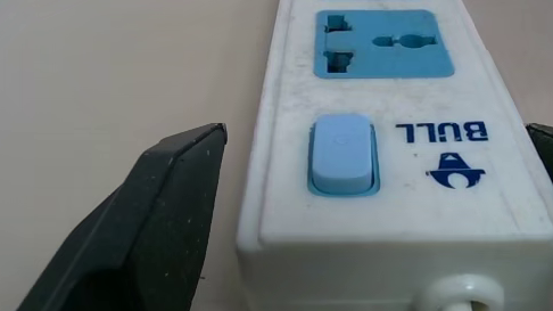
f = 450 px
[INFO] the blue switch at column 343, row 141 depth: 8.3 centimeters
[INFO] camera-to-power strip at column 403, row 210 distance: 7.5 centimeters
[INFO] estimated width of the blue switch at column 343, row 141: 1.1 centimeters
